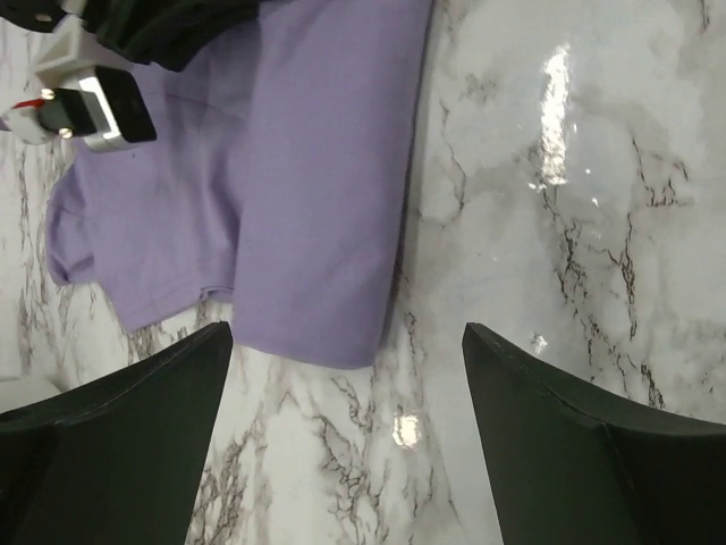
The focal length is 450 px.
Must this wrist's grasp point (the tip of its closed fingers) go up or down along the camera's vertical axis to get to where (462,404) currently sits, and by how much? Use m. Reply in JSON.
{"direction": "down", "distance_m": 0.040}

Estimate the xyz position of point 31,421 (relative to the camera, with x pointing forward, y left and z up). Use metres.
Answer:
(0.070, 0.053, -0.023)

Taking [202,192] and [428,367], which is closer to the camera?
[428,367]

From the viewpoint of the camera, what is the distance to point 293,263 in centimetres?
21.0

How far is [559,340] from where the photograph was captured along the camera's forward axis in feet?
0.60

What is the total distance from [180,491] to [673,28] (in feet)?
0.72

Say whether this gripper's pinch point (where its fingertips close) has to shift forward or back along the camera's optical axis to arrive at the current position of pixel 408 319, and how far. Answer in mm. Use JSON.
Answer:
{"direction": "forward", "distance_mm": 71}

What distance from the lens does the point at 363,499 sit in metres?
0.24

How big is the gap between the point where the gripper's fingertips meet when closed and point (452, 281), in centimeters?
7.6

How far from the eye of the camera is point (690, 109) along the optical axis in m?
0.16

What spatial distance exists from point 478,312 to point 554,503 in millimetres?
123

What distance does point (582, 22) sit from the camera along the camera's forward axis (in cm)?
17.5

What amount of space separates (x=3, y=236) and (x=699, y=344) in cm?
62.7

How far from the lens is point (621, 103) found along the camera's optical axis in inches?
6.63

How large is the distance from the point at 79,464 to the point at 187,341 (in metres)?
0.06

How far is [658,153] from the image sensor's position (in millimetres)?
163

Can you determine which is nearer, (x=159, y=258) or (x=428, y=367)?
(x=428, y=367)

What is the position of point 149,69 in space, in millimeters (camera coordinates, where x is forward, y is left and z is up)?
(317, 156, 150)

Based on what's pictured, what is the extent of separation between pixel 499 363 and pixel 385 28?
0.16 meters

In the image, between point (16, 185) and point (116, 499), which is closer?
point (116, 499)

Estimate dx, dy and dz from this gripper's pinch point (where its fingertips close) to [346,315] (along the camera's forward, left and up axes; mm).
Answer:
(51, 2, 2)

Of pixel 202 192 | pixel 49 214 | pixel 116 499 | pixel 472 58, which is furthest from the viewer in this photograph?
pixel 49 214

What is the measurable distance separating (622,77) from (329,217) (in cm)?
13.0

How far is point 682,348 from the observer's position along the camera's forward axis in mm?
160

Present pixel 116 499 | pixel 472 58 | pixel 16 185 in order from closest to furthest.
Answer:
pixel 116 499 < pixel 472 58 < pixel 16 185

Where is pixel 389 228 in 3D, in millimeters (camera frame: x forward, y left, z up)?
(202, -11, 22)

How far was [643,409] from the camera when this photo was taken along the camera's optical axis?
8.0cm
